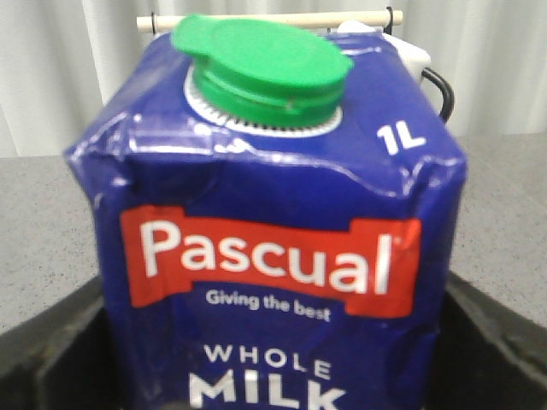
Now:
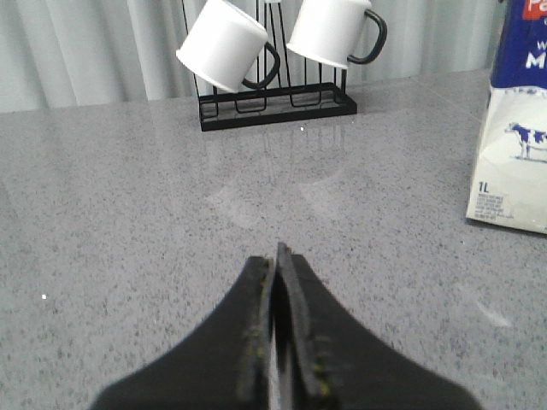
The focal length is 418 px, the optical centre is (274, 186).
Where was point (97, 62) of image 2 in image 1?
[46, 101]
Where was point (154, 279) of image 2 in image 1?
out of view
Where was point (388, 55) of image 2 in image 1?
hidden
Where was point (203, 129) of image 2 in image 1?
hidden
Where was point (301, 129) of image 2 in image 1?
hidden
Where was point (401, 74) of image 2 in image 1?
hidden
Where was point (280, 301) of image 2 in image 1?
on the gripper
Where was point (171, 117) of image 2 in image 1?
hidden
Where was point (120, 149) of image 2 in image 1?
[47, 250]
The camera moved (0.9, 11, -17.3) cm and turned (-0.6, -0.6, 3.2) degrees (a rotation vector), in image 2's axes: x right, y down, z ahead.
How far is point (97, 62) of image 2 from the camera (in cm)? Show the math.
Match in image 1: (46, 101)
Lens distortion: small
Without the rotation = (46, 101) rotated by (0.6, 0.6, -3.2) degrees = (47, 110)
Shift in x = 47 - 97 = -50 px
Pixels from centre = 47 - 274 = -227 px
Depth = (focal length * move right - pixels from centre * move ahead) / shift = (418 * 0.9 - (-227) * (-17.3)) / (-50) = (376.2 - 3927.1) / (-50) = -3550.9 / (-50) = 71.0 cm
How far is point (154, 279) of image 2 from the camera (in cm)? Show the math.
Match in image 1: out of view, so can't triangulate
Depth by eye: about 31.5 cm
